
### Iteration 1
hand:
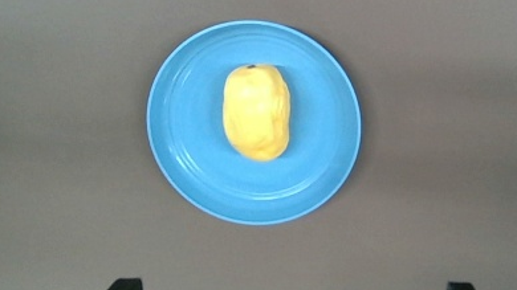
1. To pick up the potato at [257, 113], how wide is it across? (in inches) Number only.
2.2

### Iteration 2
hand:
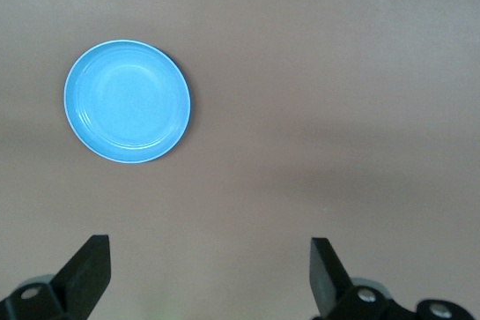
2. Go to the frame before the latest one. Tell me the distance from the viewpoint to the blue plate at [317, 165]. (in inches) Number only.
19.5
